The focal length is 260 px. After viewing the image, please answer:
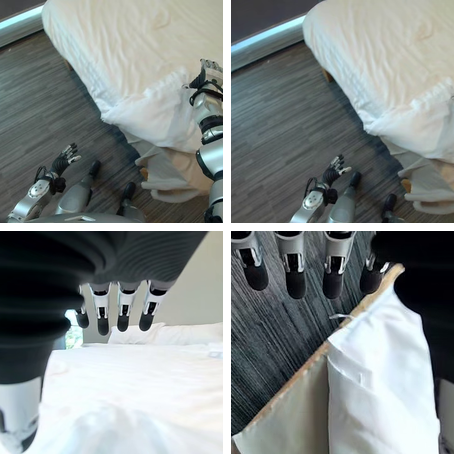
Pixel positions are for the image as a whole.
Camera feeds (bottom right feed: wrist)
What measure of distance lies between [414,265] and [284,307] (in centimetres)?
76.7

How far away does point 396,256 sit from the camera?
0.203 ft

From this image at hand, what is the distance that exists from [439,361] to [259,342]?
73.4 cm

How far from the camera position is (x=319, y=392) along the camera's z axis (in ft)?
1.50

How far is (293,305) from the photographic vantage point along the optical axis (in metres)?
0.82

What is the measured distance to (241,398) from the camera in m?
0.74

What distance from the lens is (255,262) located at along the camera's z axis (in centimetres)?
15.0

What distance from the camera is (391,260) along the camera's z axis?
0.07 metres

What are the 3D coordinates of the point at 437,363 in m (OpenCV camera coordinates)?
(0.026, 0.006, 0.073)

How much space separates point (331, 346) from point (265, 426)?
0.589 ft

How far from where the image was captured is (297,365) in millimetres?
880

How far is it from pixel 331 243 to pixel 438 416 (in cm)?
10.9

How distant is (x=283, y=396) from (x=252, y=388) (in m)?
0.34

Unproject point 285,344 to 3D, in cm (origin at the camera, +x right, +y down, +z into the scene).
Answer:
(-18.6, 0.7, 82.7)

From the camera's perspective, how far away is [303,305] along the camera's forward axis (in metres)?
0.85

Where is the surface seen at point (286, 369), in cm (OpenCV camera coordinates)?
(-18.9, 9.3, 85.0)

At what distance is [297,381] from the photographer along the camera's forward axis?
48.5cm
